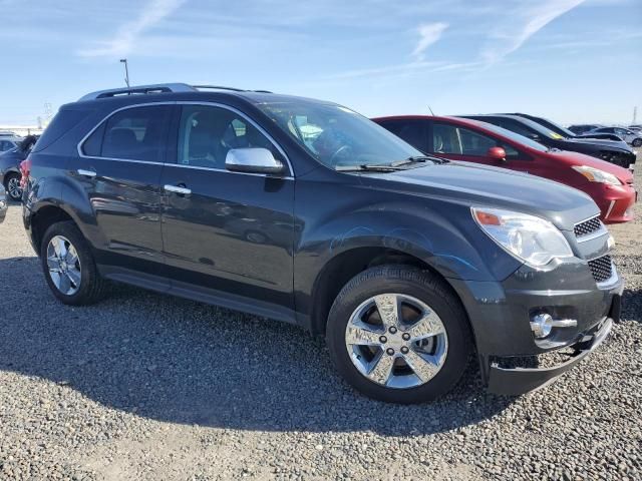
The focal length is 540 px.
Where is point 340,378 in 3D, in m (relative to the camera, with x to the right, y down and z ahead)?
(0.13, 0.89, 3.51)

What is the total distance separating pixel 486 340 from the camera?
9.30ft

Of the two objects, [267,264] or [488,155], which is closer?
[267,264]

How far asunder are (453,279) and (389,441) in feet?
2.98

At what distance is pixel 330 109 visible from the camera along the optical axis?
4.37 m

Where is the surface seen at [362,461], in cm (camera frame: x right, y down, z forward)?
(20, 108, 264)

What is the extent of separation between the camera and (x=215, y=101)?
390 centimetres

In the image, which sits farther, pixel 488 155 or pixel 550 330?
pixel 488 155

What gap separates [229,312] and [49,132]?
234 cm

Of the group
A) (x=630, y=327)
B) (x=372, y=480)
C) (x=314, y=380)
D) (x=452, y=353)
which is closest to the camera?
(x=372, y=480)

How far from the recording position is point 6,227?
9.59m

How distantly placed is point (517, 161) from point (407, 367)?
4.76 meters

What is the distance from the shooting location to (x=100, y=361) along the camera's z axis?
3789mm

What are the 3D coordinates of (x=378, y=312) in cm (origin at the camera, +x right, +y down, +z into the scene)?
(33, 41, 312)

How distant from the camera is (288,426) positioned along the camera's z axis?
2965mm

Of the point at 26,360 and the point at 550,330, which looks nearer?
the point at 550,330

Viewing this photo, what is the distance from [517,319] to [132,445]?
2.08m

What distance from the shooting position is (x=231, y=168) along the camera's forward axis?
3.43 metres

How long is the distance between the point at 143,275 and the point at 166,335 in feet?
1.66

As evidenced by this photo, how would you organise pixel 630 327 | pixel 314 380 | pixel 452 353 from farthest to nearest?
pixel 630 327
pixel 314 380
pixel 452 353

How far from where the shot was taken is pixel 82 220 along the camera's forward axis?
15.1 feet

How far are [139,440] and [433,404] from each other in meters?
1.64

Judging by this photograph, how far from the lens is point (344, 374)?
3256 mm
